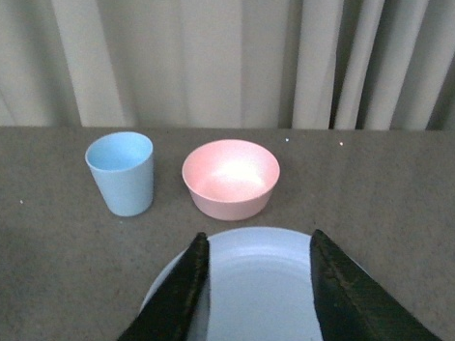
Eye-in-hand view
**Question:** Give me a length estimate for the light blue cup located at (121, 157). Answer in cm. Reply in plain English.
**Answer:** The estimate for the length of the light blue cup located at (121, 157) is 10.3cm.

